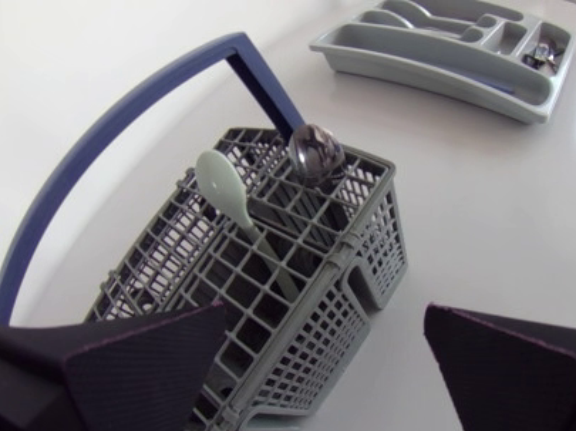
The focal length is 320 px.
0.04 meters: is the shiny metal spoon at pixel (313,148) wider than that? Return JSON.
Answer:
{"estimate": false}
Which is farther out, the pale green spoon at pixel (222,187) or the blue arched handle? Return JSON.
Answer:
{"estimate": "pale green spoon"}
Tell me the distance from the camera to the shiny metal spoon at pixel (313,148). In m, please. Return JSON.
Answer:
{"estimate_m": 0.166}
